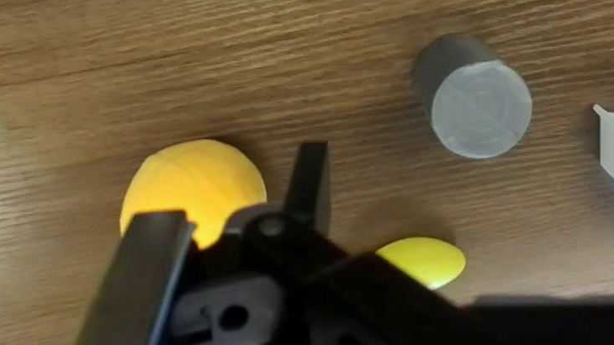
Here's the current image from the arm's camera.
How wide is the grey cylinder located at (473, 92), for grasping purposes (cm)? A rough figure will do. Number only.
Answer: 4
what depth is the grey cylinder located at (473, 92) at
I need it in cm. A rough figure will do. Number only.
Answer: 25
